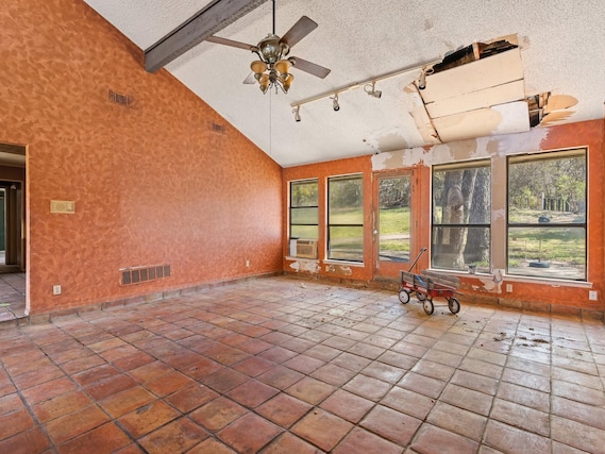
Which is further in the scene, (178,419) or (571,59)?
(571,59)

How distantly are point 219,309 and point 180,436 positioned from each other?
2665mm

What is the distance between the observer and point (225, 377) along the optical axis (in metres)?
2.52

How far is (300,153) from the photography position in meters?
6.70

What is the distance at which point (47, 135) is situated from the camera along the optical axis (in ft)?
12.6

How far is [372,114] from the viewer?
16.4 ft

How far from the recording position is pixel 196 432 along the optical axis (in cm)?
186

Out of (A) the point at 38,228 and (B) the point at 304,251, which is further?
(B) the point at 304,251

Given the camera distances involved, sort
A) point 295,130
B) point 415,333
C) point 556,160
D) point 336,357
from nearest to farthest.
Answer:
point 336,357 → point 415,333 → point 556,160 → point 295,130

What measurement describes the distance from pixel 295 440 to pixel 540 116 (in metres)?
5.03

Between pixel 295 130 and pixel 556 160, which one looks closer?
pixel 556 160

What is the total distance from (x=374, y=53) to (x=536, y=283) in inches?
158

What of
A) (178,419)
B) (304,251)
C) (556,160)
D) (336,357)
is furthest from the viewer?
(304,251)

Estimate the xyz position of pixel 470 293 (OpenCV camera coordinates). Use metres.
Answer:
(2.74, 1.10, 5.11)

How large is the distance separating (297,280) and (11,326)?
467 cm

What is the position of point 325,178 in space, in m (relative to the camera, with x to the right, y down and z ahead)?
(0.51, -1.09, 6.88)

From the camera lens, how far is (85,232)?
4.20 metres

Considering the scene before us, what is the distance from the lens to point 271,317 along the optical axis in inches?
162

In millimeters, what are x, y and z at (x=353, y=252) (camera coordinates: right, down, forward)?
(1080, 546, 6609)

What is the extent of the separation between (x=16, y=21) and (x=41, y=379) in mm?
4050

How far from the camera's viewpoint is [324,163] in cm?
686

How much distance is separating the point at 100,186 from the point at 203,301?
226 cm

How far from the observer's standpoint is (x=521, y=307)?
473cm
